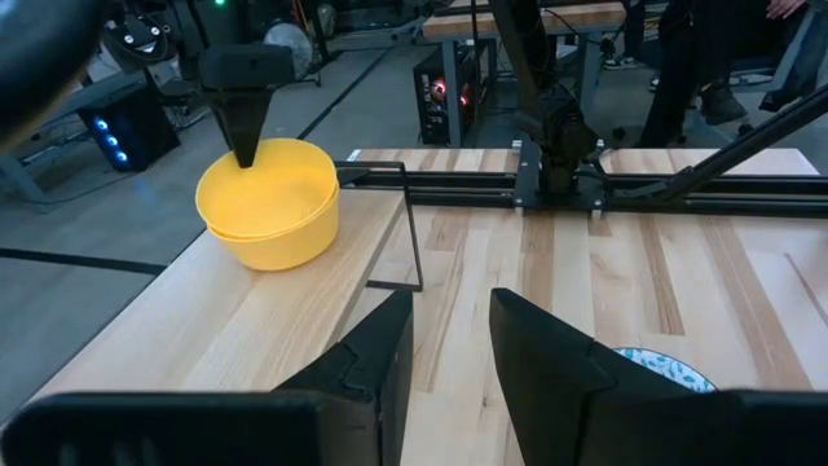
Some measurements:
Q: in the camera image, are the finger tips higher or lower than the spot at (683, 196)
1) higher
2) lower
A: 2
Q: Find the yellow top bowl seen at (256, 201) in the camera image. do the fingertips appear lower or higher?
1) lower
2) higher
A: 1
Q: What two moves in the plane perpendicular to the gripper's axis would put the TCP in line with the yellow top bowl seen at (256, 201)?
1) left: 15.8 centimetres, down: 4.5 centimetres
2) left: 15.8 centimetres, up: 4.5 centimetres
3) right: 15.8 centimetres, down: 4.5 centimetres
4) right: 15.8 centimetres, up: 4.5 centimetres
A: 1
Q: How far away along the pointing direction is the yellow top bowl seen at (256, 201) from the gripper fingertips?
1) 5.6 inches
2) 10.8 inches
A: 2
